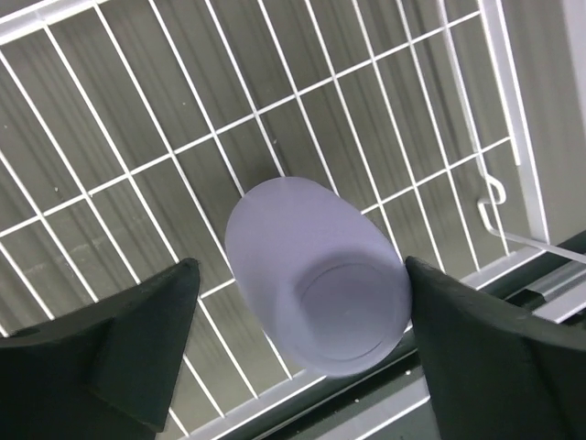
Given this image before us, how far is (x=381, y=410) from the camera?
199mm

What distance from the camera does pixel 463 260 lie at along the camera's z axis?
31.0 cm

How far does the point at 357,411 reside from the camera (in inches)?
12.38

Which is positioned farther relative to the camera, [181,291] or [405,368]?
[405,368]

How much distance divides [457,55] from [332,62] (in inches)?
3.83

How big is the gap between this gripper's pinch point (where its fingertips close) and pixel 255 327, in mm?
151

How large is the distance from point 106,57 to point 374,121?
18.3 centimetres

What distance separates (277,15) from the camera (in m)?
0.237

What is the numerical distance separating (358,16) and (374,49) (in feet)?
0.082

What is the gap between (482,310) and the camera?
0.088 m

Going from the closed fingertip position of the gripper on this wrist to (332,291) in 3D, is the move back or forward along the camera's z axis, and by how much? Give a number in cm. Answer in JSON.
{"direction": "back", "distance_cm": 2.9}

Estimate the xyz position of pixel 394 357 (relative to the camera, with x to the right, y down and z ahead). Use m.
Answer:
(0.088, 0.125, 0.326)

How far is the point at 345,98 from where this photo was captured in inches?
10.08

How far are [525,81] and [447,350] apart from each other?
0.278 m

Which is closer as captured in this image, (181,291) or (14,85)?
(181,291)

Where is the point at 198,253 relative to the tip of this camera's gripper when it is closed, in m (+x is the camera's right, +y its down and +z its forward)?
(-0.073, 0.005, 0.109)

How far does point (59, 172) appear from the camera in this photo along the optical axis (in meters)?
0.228

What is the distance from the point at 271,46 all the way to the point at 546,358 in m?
0.236

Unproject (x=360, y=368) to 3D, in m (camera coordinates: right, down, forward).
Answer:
(0.023, 0.054, 0.130)

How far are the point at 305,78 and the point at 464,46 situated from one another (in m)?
0.125

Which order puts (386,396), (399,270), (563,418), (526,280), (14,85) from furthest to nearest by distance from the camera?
(526,280), (386,396), (14,85), (399,270), (563,418)

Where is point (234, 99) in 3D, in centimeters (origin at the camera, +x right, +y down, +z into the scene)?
(-4.3, -8.2, 24.2)

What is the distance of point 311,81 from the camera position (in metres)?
0.251

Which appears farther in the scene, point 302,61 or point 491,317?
point 302,61

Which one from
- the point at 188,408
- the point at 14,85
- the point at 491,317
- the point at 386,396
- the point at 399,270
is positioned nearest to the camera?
the point at 491,317

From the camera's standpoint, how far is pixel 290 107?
251 mm

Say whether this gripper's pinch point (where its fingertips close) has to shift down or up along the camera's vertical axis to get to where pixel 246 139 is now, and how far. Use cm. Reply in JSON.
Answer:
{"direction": "up", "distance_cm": 7.5}
